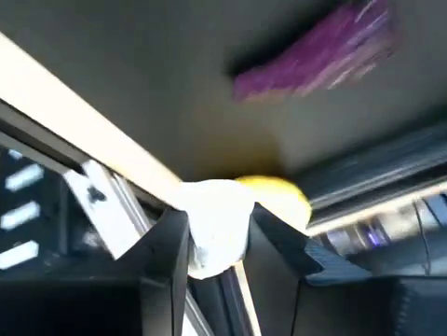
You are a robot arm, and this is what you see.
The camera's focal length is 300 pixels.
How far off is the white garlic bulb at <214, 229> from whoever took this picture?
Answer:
89 mm from the camera.
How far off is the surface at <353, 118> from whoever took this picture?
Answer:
179 mm from the camera.
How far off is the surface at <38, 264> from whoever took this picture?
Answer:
256 mm from the camera.
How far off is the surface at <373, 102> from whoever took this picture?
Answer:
171 mm from the camera.
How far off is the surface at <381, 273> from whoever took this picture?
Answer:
501 mm from the camera.
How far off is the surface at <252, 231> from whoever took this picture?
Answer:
87 mm from the camera.
